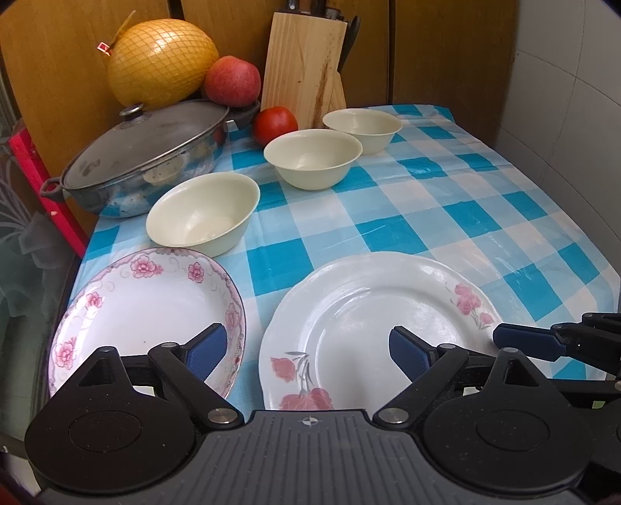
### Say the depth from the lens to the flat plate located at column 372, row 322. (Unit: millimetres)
209

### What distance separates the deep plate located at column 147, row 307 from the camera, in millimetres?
224

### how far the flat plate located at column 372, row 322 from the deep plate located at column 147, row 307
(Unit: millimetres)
190

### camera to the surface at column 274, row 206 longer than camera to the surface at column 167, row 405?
yes

